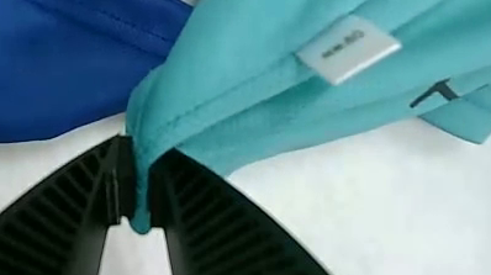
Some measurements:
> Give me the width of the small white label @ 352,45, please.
1.8 centimetres
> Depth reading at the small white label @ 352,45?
12.9 centimetres
